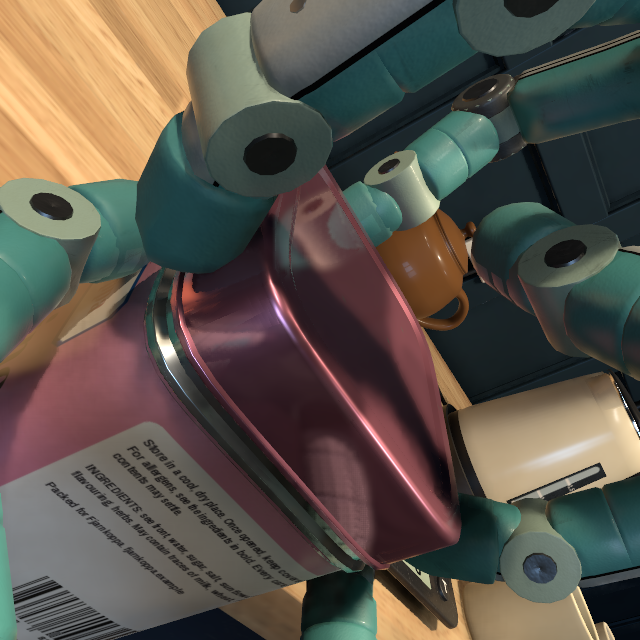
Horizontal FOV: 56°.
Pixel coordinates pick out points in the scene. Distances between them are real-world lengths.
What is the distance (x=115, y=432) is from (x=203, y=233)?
0.132ft

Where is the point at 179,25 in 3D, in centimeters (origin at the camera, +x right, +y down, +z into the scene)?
(-12.4, -26.0, 53.0)

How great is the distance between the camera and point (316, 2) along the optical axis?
65 millimetres

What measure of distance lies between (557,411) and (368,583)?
599 millimetres

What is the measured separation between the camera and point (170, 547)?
11.8 cm

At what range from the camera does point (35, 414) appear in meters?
0.103

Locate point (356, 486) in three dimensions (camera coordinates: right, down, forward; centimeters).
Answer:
(0.6, 2.9, 10.4)

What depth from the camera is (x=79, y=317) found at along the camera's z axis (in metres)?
0.113

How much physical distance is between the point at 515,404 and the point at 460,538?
62.6 cm

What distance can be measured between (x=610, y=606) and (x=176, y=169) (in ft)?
6.503

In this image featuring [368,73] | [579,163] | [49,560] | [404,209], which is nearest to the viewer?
[368,73]

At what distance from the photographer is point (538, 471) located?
0.673 meters

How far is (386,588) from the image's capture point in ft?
1.343

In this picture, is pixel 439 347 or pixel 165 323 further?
pixel 439 347

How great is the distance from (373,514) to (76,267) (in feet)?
0.220

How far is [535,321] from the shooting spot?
1.024 metres

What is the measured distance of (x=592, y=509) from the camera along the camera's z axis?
122 mm

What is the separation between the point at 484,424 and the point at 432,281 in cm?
18.9

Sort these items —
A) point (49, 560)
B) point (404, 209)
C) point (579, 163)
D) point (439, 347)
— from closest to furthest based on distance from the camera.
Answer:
point (49, 560) → point (404, 209) → point (579, 163) → point (439, 347)

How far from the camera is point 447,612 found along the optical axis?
44.4 cm

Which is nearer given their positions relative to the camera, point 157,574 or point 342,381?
point 342,381

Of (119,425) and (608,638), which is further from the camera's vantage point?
(608,638)

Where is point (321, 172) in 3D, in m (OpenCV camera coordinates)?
(0.000, -0.035, 0.143)
